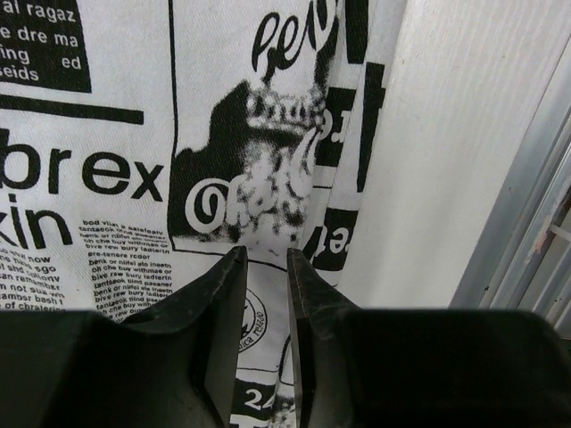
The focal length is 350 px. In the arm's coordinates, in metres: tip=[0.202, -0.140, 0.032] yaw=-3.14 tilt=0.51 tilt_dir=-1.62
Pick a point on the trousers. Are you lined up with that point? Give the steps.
Trousers: pixel (117, 178)
Going straight down, the gripper lands at: (266, 243)
Offset right in the picture ≈ -0.061 m
Offset up in the picture ≈ 0.032 m
Picture right, in the arm's axes = (cos(yaw), sin(yaw)) = (cos(-3.14), sin(-3.14)) = (-1.000, -0.002)
Picture up, in the arm's axes = (-sin(yaw), cos(yaw)) = (0.002, -1.000)
Move = offset right × picture right + offset up × picture up = -0.061 × (-1.000, -0.002) + 0.032 × (0.002, -1.000) = (0.061, -0.032) m
New position = tip + move = (0.202, -0.140) + (0.061, -0.032) = (0.263, -0.172) m
Distance to move = √(0.061² + (-0.032)²) = 0.069 m
Lined up (within 0.02 m)? 0.069 ≥ 0.02, so no
